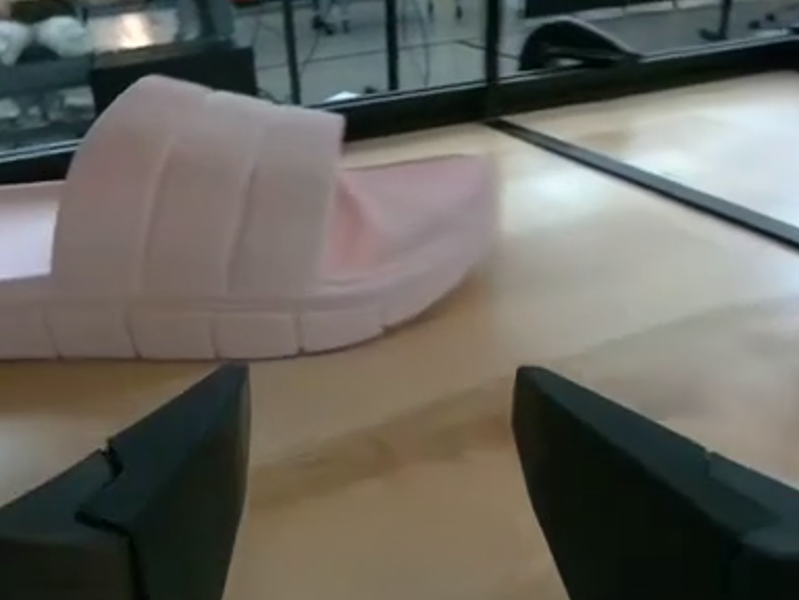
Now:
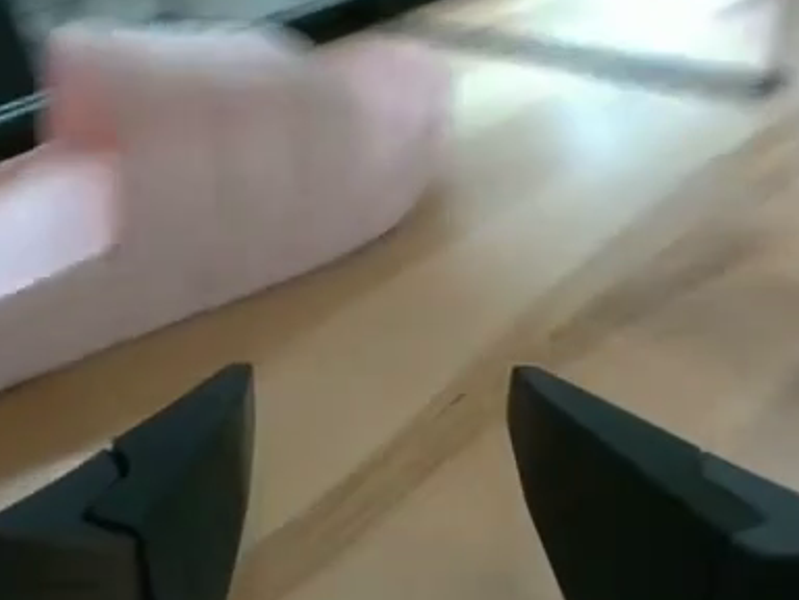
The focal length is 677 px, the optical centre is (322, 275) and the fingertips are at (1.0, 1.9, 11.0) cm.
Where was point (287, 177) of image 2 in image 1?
[227, 245]
